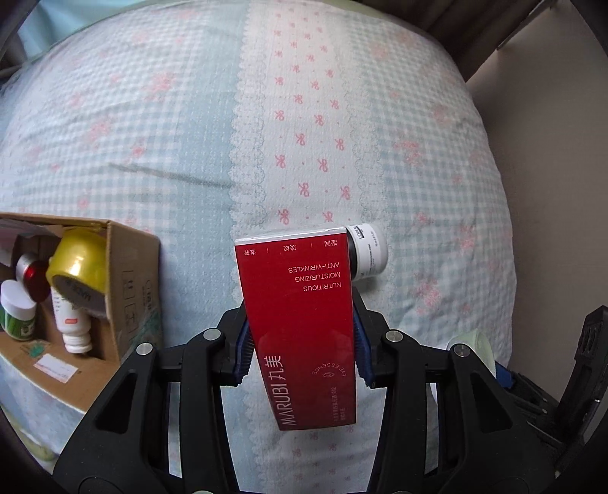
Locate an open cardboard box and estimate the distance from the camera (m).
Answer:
(129, 289), 0.135 m

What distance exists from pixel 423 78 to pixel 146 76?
1.494 ft

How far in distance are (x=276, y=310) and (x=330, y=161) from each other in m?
0.21

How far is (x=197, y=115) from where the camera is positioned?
22.6cm

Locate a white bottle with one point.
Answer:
(70, 322)

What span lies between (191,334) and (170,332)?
0.02 meters

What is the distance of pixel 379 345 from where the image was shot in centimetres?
7.3

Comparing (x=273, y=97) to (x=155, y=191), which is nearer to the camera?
(x=155, y=191)

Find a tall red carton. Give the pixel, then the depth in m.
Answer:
(300,322), 0.082 m

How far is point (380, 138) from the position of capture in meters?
0.28

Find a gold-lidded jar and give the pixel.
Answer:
[76,266]

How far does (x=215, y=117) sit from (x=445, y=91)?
41.1 cm

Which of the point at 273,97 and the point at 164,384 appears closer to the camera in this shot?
the point at 164,384

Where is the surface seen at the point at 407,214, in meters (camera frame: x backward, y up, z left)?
(-0.269, 0.023, -0.126)

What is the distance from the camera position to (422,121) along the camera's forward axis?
0.30 m

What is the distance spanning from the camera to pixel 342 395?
0.279 ft

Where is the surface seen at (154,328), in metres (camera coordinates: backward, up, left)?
(-0.175, -0.091, 0.144)

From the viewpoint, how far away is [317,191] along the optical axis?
248 millimetres

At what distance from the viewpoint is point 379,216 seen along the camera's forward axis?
0.26 metres

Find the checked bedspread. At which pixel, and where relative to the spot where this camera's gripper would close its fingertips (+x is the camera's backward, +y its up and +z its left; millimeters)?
[152,133], offset (-81, 151, 177)

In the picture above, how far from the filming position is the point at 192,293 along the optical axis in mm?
210

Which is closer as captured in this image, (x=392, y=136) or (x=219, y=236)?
(x=219, y=236)
